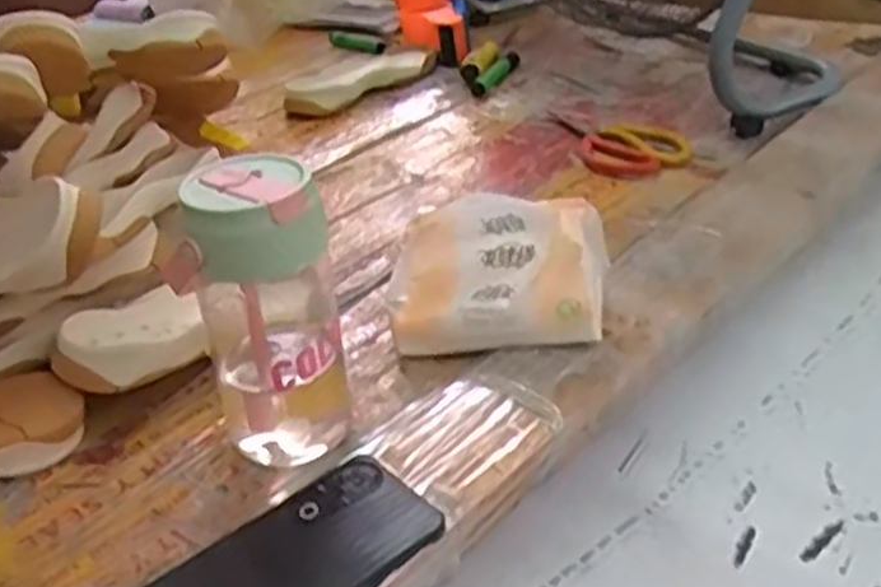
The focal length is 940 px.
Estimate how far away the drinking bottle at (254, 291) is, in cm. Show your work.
Edge pixels: (242, 153), (284, 468)
Actual span ~ 19.4 cm
Span in the image = sqrt((284 - 242)**2 + (468 - 153)**2) = 318 px
Depth = focal length * actual span / span in the image = 940 * 19.4 / 318 = 57.3 cm
